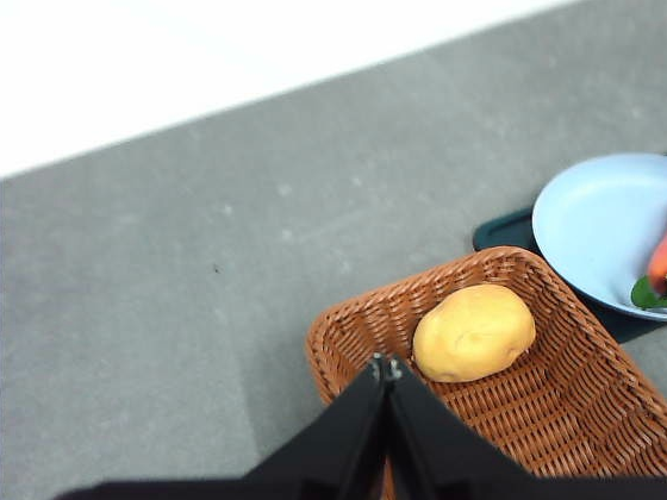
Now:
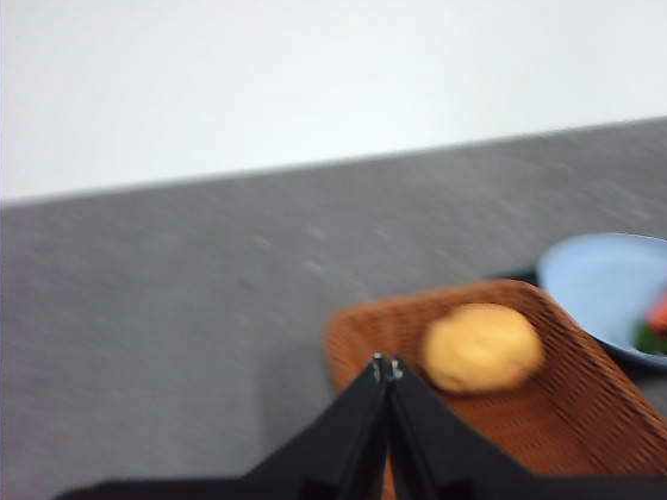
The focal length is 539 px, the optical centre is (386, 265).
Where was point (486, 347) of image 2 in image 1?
[478, 342]
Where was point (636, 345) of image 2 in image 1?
[636, 301]
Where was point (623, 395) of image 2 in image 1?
[625, 383]
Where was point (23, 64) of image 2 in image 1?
out of view
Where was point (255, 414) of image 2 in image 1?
[252, 426]
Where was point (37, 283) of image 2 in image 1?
[2, 296]
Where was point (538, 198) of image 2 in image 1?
[524, 108]
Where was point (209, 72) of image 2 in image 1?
[128, 13]
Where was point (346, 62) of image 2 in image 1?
out of view
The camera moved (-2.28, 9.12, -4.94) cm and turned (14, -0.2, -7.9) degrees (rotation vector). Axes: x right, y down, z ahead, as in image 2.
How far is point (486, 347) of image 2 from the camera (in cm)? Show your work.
In image 1: (478, 342)
Lens distortion: small
With the camera's turn undone = (478, 342) rotated by (-14, 0.2, 7.9) degrees = (465, 497)
Parallax in y = 497 - 347 = 150 px
Pixels from centre = 497 - 265 = 232 px
Depth = (focal length × move down - pixels from centre × move ahead) / parallax = (539 × 9.12 - 232 × (-4.94)) / 150 = (4915.68 - (-1146.08)) / 150 = 6061.76 / 150 = 40.4 cm
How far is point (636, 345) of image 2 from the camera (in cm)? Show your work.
In image 1: (636, 301)
Lens distortion: small
With the camera's turn undone = (636, 301) rotated by (-14, 0.2, 7.9) degrees = (635, 475)
Parallax in y = 475 - 345 = 130 px
Pixels from centre = 475 - 265 = 210 px
Depth = (focal length × move down - pixels from centre × move ahead) / parallax = (539 × 9.12 - 210 × (-4.94)) / 130 = (4915.68 - (-1037.4)) / 130 = 5953.08 / 130 = 45.8 cm
